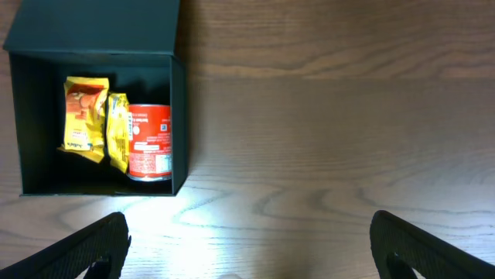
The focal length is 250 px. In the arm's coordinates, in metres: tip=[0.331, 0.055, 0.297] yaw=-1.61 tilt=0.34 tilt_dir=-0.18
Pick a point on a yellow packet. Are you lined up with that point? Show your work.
Yellow packet: at (117, 123)
Spot straight below the gripper: (236, 143)
Offset right in the picture ≈ -0.166 m
Offset up in the picture ≈ 0.033 m
Picture right, in the arm's axes = (cos(yaw), sin(yaw)) = (cos(-1.61), sin(-1.61)) = (-0.039, -0.999)
Picture up, in the arm's axes = (-sin(yaw), cos(yaw)) = (0.999, -0.039)
Move = offset right × picture right + offset up × picture up = -0.166 × (-0.039, -0.999) + 0.033 × (0.999, -0.039) = (0.039, 0.165) m
Goal = tip + move = (0.331, 0.055) + (0.039, 0.165) = (0.370, 0.220) m
Length of the move = √(0.039² + 0.165²) = 0.170 m
Lined up (within 0.02 m)? 0.170 ≥ 0.02, so no
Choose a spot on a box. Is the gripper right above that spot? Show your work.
Box: at (83, 38)
Spot straight below the gripper: (236, 143)
Offset right in the picture ≈ -0.184 m
Offset up in the picture ≈ 0.136 m
Picture right, in the arm's axes = (cos(yaw), sin(yaw)) = (cos(-1.61), sin(-1.61)) = (-0.039, -0.999)
Picture up, in the arm's axes = (-sin(yaw), cos(yaw)) = (0.999, -0.039)
Move = offset right × picture right + offset up × picture up = -0.184 × (-0.039, -0.999) + 0.136 × (0.999, -0.039) = (0.143, 0.179) m
Goal = tip + move = (0.331, 0.055) + (0.143, 0.179) = (0.474, 0.234) m
Length of the move = √(0.143² + 0.179²) = 0.229 m
Lined up (within 0.02 m)? 0.229 ≥ 0.02, so no
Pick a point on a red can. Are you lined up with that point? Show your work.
Red can: at (150, 136)
Spot straight below the gripper: (236, 143)
Offset right in the picture ≈ -0.115 m
Offset up in the picture ≈ 0.017 m
Picture right, in the arm's axes = (cos(yaw), sin(yaw)) = (cos(-1.61), sin(-1.61)) = (-0.039, -0.999)
Picture up, in the arm's axes = (-sin(yaw), cos(yaw)) = (0.999, -0.039)
Move = offset right × picture right + offset up × picture up = -0.115 × (-0.039, -0.999) + 0.017 × (0.999, -0.039) = (0.021, 0.114) m
Goal = tip + move = (0.331, 0.055) + (0.021, 0.114) = (0.352, 0.169) m
Length of the move = √(0.021² + 0.114²) = 0.116 m
Lined up (within 0.02 m)? 0.116 ≥ 0.02, so no
